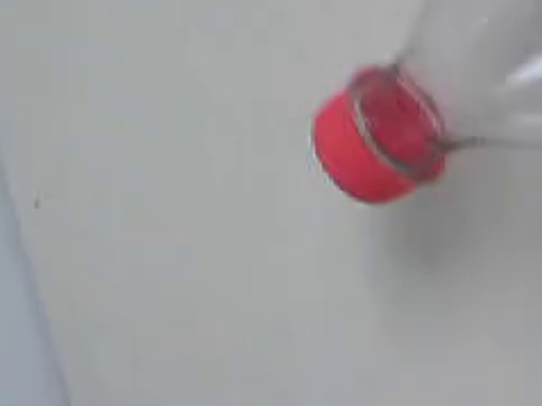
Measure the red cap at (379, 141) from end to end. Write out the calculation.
Physical span ≈ 2.8 cm
Endpoints: (338, 96), (419, 184)
Span in the image = √((419 - 338)² + (184 - 96)²) = 120 px
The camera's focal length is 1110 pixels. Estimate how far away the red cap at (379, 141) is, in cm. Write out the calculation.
Depth = focal length · physical span / span in the image = 1110 · 2.8 / 120 = 25.9 cm
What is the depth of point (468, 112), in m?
0.235
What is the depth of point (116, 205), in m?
0.377
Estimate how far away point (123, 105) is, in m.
0.356
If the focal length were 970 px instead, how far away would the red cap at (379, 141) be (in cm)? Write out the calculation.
Depth = focal length · physical span / span in the image = 970 · 2.8 / 120 = 22.6 cm
